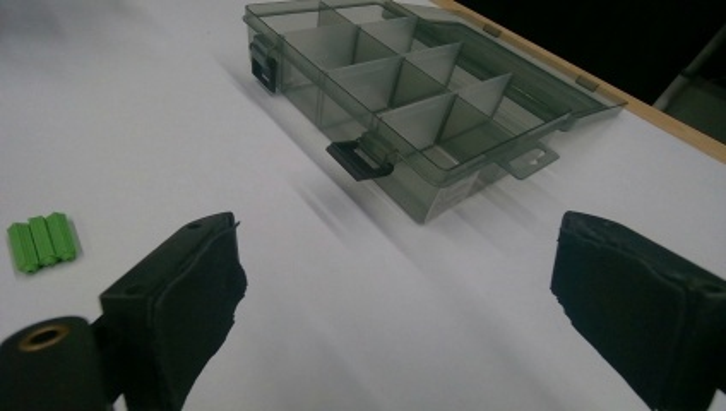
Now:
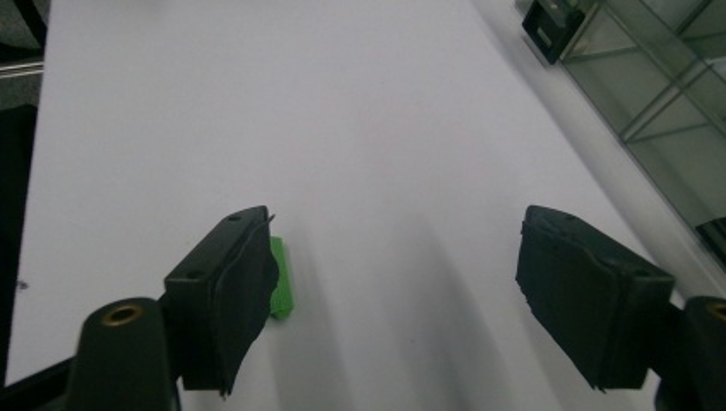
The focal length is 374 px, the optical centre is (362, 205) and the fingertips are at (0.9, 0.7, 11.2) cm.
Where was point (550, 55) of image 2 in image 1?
[270, 87]
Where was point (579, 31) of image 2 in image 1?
[278, 69]
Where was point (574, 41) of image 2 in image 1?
[279, 76]
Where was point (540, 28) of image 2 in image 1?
[262, 73]
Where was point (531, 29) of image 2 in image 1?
[259, 75]
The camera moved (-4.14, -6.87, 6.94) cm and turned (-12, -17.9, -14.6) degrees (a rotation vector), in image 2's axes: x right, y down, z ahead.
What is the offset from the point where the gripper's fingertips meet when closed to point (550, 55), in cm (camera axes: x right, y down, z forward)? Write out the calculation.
Same point in image 1: (270, 87)
Lens distortion: small
Without the rotation = (270, 87) rotated by (12, 17.9, 14.6) degrees = (431, -10)
Disparity in x = 431 − 550 = -119 px
Pixels from centre = 431 − 362 = 69 px
Depth = (focal length × move right − pixels from centre × move ahead) ÷ disparity = (374 × (-4.14) − 69 × 6.94) ÷ (-119) = (-1548.36 − 478.86) ÷ (-119) = -2027.22 ÷ (-119) = 17.0 cm
Right of the camera = (x − centre x) × depth ÷ focal length = (550 − 362) × 17.0 ÷ 374 = 8.5 cm
Down from the camera = (y − centre y) × depth ÷ focal length = (55 − 205) × 17.0 ÷ 374 = -6.8 cm
From the fingertips = (right, down, depth) − fingertips = (8.5, -6.8, 17.0) − (0.9, 0.7, 11.2) = (7.6, -7.5, 5.8) cm
Between the fingers? no
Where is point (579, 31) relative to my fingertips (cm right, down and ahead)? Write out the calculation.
Same point in image 1: (278, 69)
Lens distortion: small
Without the rotation = (278, 69) rotated by (12, 17.9, 14.6) degrees = (444, -31)
Disparity in x = 444 − 579 = -135 px
Pixels from centre = 444 − 362 = 82 px
Depth = (focal length × move right − pixels from centre × move ahead) ÷ disparity = (374 × (-4.14) − 82 × 6.94) ÷ (-135) = (-1548.36 − 569.08) ÷ (-135) = -2117.44 ÷ (-135) = 15.7 cm
Right of the camera = (x − centre x) × depth ÷ focal length = (579 − 362) × 15.7 ÷ 374 = 9.1 cm
Down from the camera = (y − centre y) × depth ÷ focal length = (31 − 205) × 15.7 ÷ 374 = -7.3 cm
From the fingertips = (right, down, depth) − fingertips = (9.1, -7.3, 15.7) − (0.9, 0.7, 11.2) = (8.2, -8.0, 4.5) cm
Between the fingers? no
